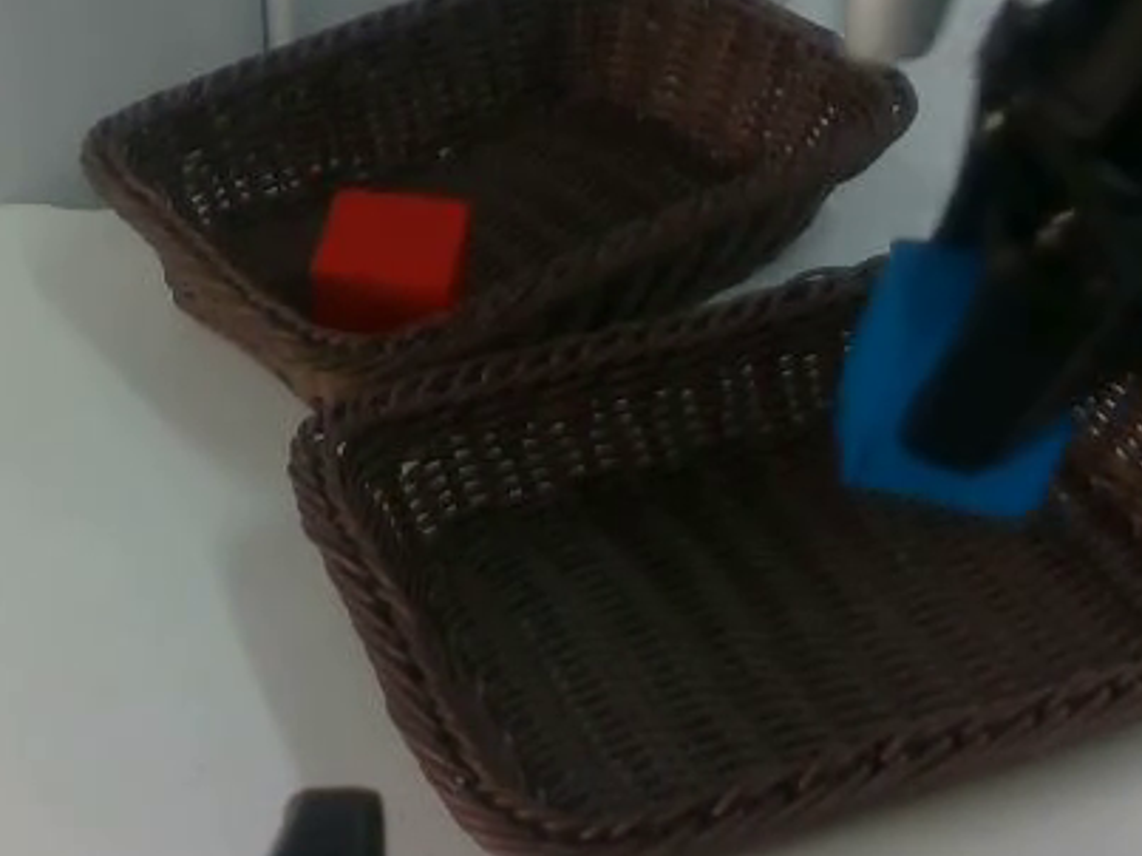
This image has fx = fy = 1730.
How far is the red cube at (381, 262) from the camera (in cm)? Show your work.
True size: about 5.1 cm
Opposite edges: (316, 258), (463, 267)
Size in the image = sqrt((463 - 316)^2 + (267 - 258)^2) = 147 px
Depth = focal length * true size / size in the image = 1730 * 5.1 / 147 = 60.0 cm
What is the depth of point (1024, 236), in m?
0.412
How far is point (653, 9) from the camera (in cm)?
75.9
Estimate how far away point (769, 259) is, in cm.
69.4
